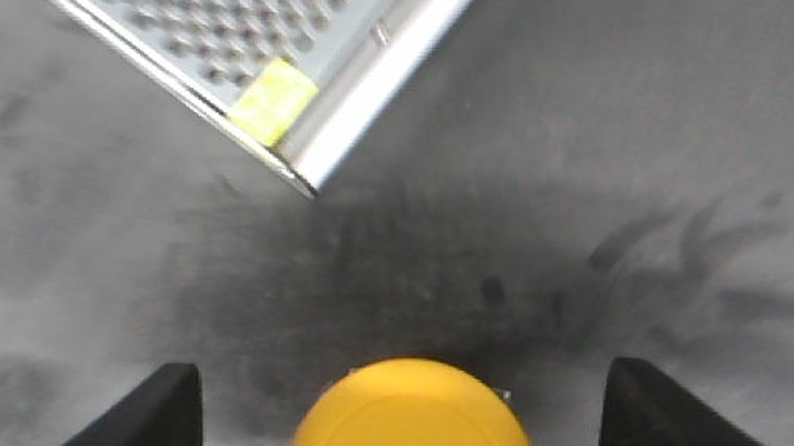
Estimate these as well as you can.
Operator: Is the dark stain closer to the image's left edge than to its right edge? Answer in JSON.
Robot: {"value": "no"}
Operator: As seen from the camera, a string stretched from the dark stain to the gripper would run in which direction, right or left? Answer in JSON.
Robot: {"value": "left"}
